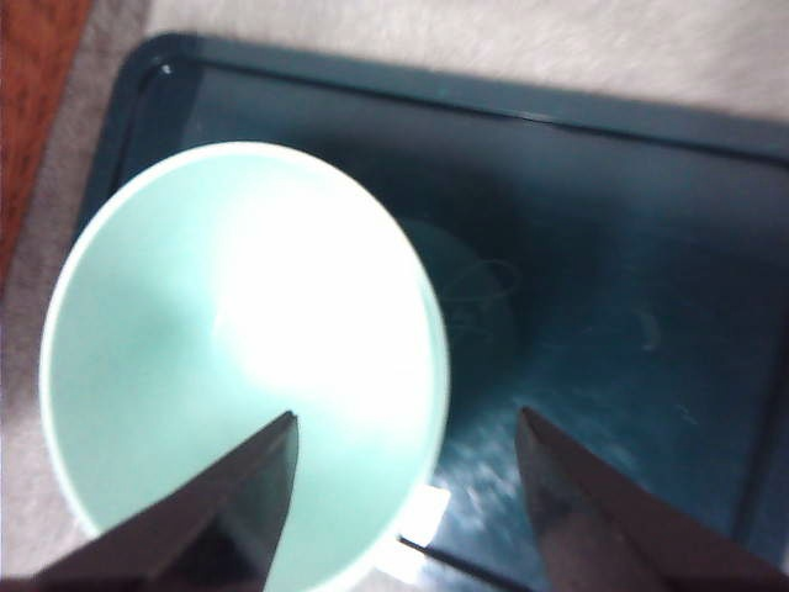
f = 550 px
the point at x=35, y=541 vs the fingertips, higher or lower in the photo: Lower.
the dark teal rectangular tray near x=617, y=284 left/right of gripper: Right.
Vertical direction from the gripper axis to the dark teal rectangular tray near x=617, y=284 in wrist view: Up.
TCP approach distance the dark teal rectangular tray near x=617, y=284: 54 mm.
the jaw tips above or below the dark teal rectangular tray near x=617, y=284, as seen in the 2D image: Below.
